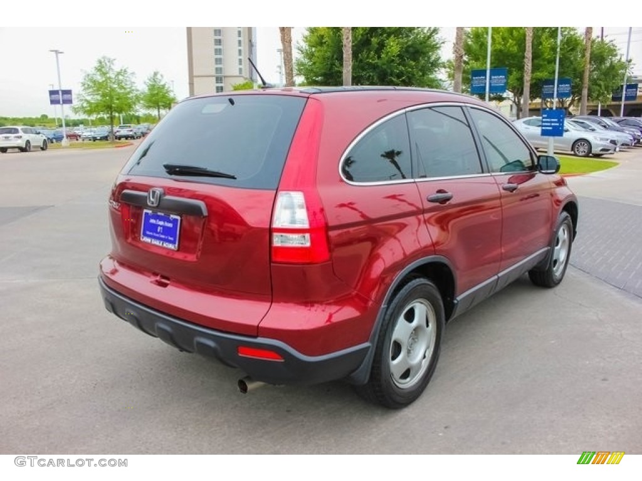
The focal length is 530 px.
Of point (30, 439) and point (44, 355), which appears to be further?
point (44, 355)

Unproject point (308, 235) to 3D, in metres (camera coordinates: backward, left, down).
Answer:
(-2.46, 0.06, -0.02)

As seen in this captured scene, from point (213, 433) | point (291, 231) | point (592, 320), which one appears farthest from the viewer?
point (592, 320)

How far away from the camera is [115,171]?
695 inches

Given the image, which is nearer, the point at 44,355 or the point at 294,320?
the point at 294,320

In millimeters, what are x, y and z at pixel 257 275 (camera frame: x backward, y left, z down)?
(-2535, 299, 168)

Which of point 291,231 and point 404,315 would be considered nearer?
point 291,231

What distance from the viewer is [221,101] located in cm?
314

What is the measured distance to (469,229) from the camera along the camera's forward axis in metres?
3.48

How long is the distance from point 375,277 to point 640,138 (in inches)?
1328

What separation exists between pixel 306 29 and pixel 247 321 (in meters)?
28.9

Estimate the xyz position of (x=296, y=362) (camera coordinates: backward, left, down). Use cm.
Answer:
(-249, 12, 57)

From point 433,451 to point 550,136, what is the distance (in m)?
13.5

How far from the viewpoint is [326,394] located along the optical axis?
3334 mm

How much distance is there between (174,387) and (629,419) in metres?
2.71

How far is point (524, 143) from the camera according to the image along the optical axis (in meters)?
4.61

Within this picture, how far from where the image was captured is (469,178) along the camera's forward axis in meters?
3.58

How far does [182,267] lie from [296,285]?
0.70m

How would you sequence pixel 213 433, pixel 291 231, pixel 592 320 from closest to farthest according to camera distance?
pixel 291 231 < pixel 213 433 < pixel 592 320

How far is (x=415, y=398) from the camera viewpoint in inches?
126

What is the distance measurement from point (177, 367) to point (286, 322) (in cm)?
156

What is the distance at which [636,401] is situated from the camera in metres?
3.19

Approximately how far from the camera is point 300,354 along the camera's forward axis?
8.15ft
